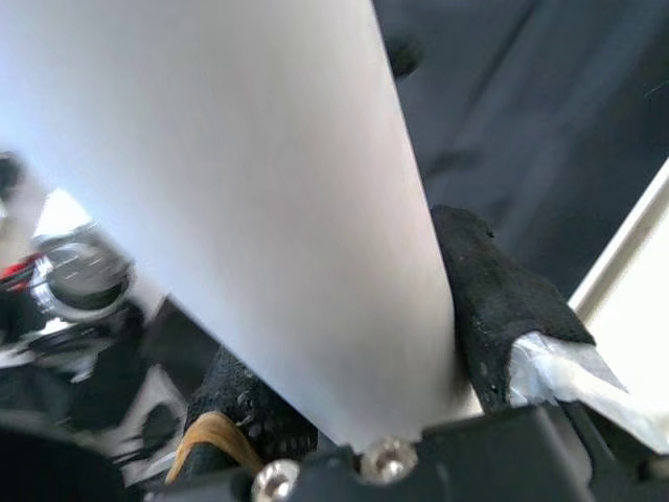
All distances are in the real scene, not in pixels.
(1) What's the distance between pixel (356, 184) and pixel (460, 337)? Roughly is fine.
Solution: 1 inch
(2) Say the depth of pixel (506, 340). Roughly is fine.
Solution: 2 inches
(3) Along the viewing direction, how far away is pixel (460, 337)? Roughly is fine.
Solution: 3 inches
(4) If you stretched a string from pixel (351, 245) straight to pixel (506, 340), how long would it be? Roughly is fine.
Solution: 1 inch
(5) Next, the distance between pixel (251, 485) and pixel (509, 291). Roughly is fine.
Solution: 2 inches
